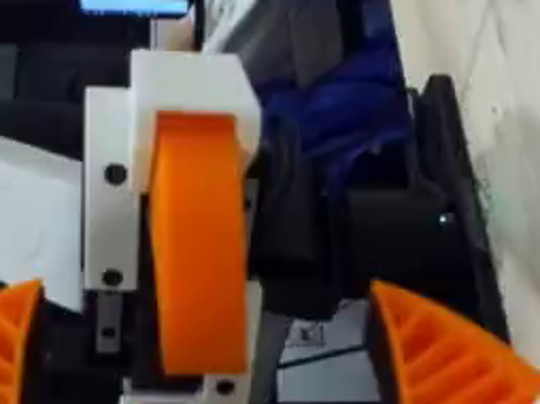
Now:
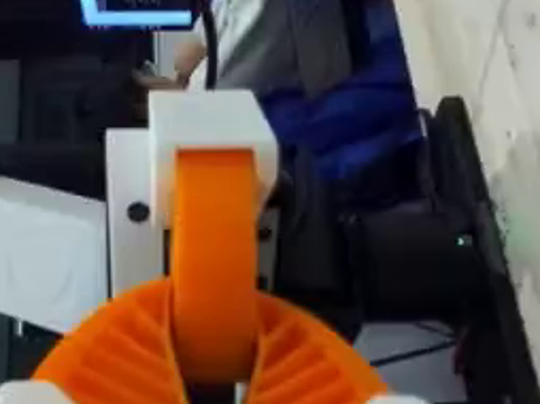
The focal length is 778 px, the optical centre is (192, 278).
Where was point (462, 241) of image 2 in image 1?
[444, 218]
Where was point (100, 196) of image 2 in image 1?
[77, 156]
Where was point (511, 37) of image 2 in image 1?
[501, 11]
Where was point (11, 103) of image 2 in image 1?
[6, 88]
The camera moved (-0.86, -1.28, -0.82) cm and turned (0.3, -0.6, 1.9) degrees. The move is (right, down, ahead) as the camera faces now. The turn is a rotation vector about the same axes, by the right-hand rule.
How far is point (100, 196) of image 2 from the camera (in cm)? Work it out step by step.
Same point in image 1: (77, 156)
Lens distortion: small
Corrected for the turn = (77, 156) rotated by (-0.3, 0.6, -1.9) degrees = (81, 164)
Shift in y = 164 - 196 = -32 px
Pixels from centre = 164 - 278 = -114 px
Depth = (focal length · move down - pixels from centre · move ahead) / shift = (778 · (-1.28) - (-114) · (-0.82)) / (-32) = (-995.84 - 93.48) / (-32) = -1089.32 / (-32) = 34.0 cm
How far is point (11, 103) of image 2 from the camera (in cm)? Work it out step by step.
Same point in image 1: (6, 88)
Lens distortion: small
Corrected for the turn = (6, 88) rotated by (-0.3, 0.6, -1.9) degrees = (9, 99)
Shift in y = 99 - 103 = -4 px, too small to triangulate
Estimated depth ≈ 347.5 cm
